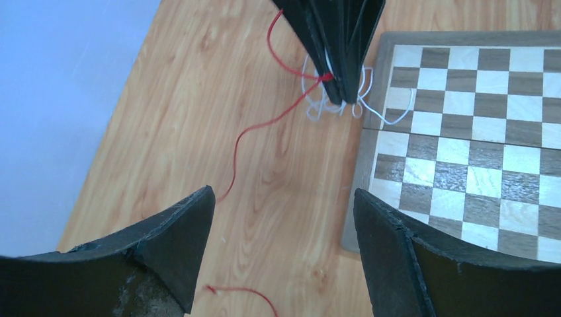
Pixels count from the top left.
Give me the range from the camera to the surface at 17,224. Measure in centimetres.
That's 41.0 centimetres.
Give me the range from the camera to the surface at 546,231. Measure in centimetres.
That's 26.2 centimetres.
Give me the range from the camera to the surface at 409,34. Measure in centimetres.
That's 36.6 centimetres.
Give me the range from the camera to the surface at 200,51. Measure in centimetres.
That's 50.3 centimetres.
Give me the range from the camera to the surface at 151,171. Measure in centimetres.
That's 45.2 centimetres.
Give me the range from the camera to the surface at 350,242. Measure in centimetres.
That's 31.0 centimetres.
